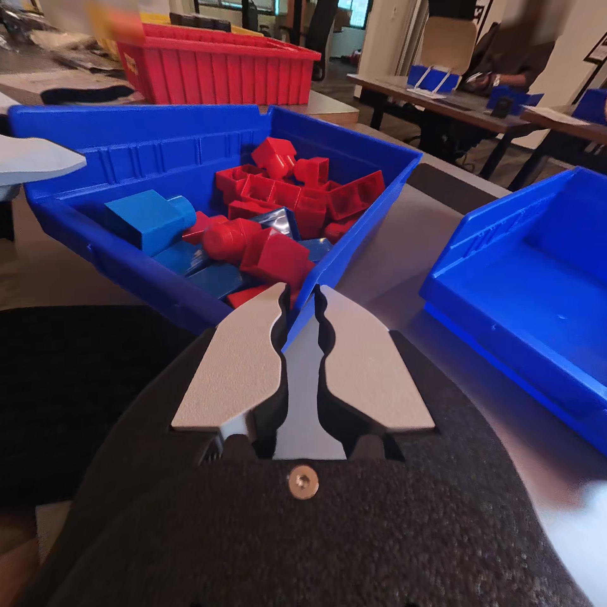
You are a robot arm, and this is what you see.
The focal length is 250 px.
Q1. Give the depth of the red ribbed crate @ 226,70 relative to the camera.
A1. 54.1 cm

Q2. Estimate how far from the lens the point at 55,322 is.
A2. 18.8 cm

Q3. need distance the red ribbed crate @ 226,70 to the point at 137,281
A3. 62.1 cm

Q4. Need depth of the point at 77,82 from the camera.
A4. 56.6 cm

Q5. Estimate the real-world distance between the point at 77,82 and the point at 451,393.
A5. 89.8 cm

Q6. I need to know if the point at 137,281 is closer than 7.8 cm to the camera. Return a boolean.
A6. false

